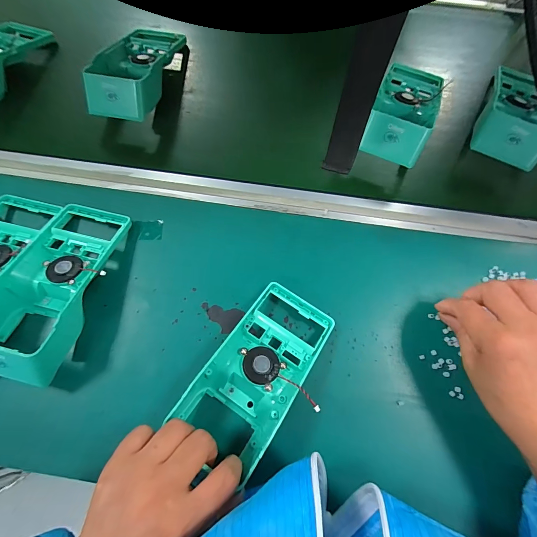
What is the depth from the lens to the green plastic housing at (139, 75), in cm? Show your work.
Edges: (89, 112), (185, 35)
Real span across the view ≈ 17.0 cm
Apparent span = √((185 − 89)² + (112 − 35)²) = 123 px
Focal length ≈ 300 px
Depth = focal length × real span / apparent span = 300 × 17.0 / 123 = 41.5 cm
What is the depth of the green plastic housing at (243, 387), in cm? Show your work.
Edges: (319, 309), (219, 447)
Real span across the view ≈ 16.0 cm
Apparent span = √((319 − 219)² + (447 − 309)²) = 170 px
Depth = focal length × real span / apparent span = 300 × 16.0 / 170 = 28.2 cm
